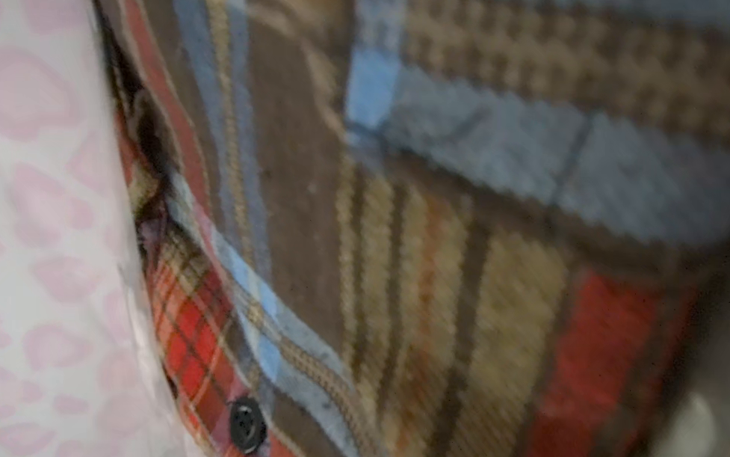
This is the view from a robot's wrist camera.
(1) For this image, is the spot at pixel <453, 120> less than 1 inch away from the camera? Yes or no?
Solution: no
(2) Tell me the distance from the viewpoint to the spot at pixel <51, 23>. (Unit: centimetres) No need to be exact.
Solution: 45 centimetres
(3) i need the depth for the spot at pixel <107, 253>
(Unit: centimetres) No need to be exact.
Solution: 54 centimetres
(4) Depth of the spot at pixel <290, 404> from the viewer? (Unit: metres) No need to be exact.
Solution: 0.11 metres
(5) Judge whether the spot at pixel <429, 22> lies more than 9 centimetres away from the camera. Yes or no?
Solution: no
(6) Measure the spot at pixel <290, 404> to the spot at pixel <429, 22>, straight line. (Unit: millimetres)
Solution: 87 millimetres
